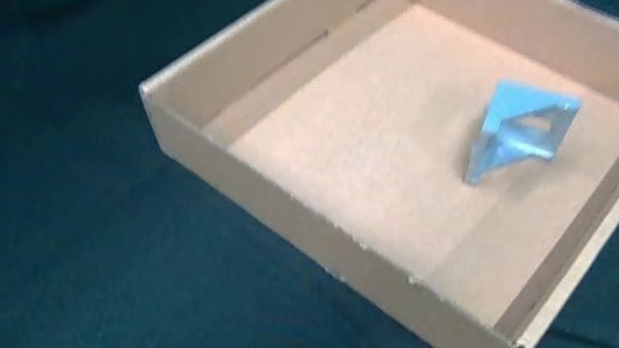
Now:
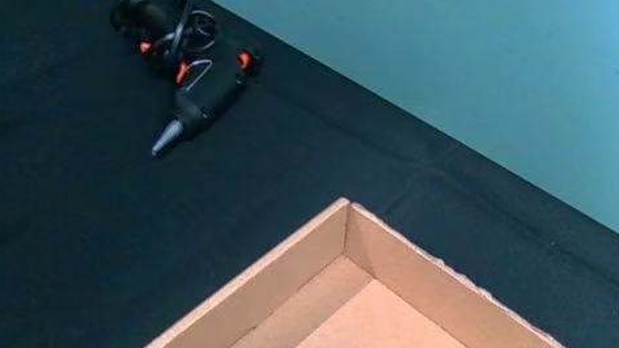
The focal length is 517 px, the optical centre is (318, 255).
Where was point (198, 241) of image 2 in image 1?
out of view
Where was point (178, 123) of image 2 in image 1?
out of view
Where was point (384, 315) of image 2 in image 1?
[427, 26]
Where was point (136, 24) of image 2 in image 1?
out of view
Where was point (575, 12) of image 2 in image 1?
out of view
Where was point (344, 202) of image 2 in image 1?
out of view
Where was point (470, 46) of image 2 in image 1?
out of view
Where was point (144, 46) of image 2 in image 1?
out of view
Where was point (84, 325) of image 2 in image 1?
[194, 40]
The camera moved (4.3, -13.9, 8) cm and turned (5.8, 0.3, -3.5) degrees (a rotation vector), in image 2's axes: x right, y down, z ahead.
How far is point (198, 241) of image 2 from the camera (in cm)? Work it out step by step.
Same point in image 1: out of view, so can't triangulate
Depth by eye ≈ 28.8 cm
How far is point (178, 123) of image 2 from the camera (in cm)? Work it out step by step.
Same point in image 1: out of view, so can't triangulate
Depth by eye ≈ 32.5 cm
